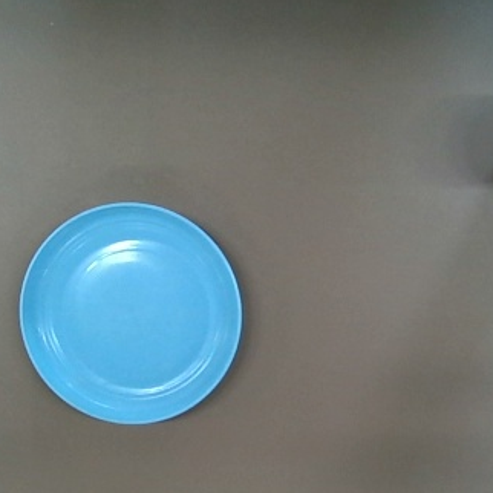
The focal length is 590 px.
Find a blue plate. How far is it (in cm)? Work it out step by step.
Position in the image: (130, 297)
Endpoints: (51, 234), (209, 392)
Apparent span = √((209 − 51)² + (392 − 234)²) = 223 px
True span ≈ 20.1 cm
Distance = focal length × true span / apparent span = 590 × 20.1 / 223 = 53.2 cm
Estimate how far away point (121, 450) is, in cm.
57.0
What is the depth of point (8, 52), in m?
0.526
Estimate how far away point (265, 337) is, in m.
0.554
